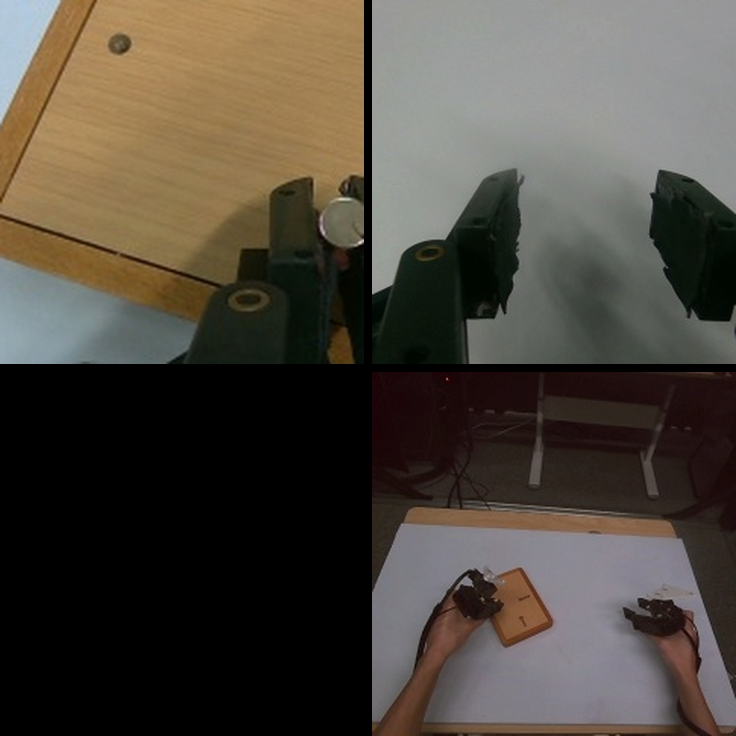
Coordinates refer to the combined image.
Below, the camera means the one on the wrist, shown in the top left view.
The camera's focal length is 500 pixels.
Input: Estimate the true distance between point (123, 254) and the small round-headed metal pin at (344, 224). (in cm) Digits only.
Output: 6.6
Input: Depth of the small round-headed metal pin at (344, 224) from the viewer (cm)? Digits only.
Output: 8.5
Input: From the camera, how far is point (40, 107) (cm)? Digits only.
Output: 15.1
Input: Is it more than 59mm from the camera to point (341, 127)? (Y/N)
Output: Y.
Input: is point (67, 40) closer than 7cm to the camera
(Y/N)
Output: N.
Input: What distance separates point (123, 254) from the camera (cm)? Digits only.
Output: 13.3
